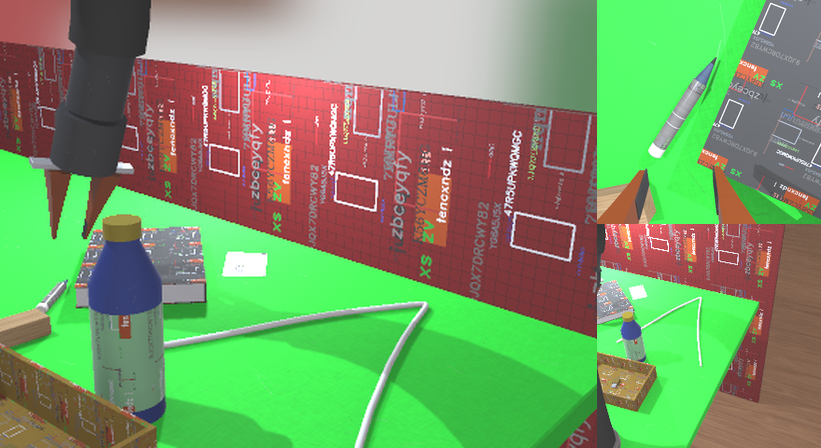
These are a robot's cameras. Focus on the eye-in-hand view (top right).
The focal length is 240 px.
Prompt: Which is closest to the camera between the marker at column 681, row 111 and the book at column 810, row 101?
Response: The book is nearer.

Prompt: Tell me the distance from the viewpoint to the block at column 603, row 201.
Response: Approximately 18.5 centimetres.

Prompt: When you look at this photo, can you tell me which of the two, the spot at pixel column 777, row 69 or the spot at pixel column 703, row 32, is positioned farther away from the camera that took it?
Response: The spot at pixel column 703, row 32 is further.

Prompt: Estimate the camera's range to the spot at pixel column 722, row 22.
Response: It's 17.7 centimetres away.

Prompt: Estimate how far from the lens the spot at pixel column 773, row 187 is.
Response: That's 16.3 centimetres.

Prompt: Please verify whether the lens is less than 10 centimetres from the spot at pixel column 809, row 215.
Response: No.

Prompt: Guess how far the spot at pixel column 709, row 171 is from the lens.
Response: 19.3 centimetres from the camera.

